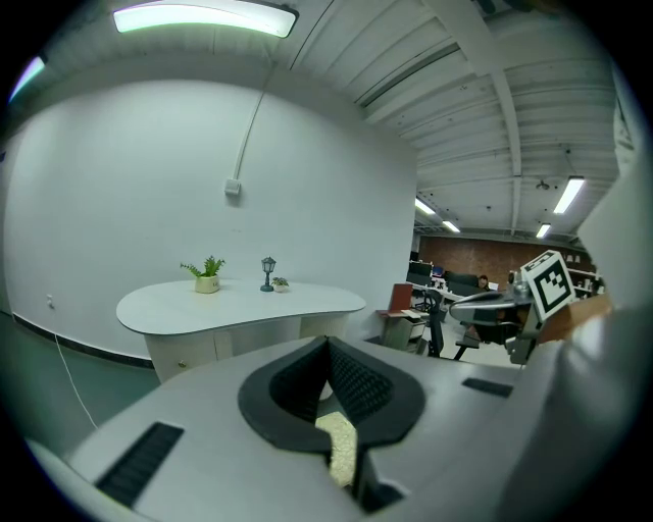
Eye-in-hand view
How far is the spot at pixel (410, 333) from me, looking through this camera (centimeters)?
It's 141.8 cm away.
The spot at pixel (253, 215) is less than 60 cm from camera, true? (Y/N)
N.
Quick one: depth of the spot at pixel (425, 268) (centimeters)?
I'd estimate 352.4 cm.
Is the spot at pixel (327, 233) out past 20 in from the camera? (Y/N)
Y.
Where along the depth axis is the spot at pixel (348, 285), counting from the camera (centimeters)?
I'd estimate 126.0 cm.
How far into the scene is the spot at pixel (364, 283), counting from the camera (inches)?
Around 53.7 in.
